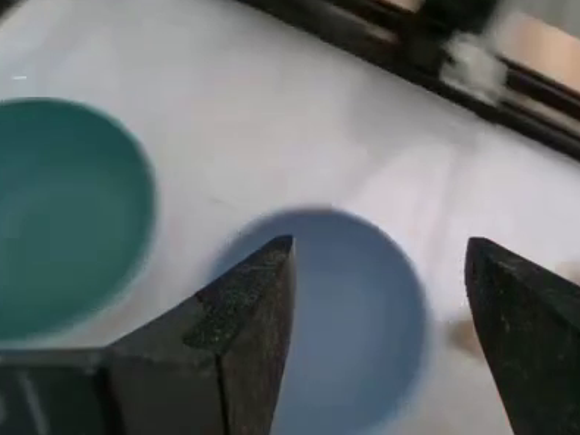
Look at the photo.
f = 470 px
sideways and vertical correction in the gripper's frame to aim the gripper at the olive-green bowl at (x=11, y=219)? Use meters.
left 0.235 m / down 0.085 m
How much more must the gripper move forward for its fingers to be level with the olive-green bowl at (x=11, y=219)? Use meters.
0.194 m
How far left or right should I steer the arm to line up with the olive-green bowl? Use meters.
left 0.235 m
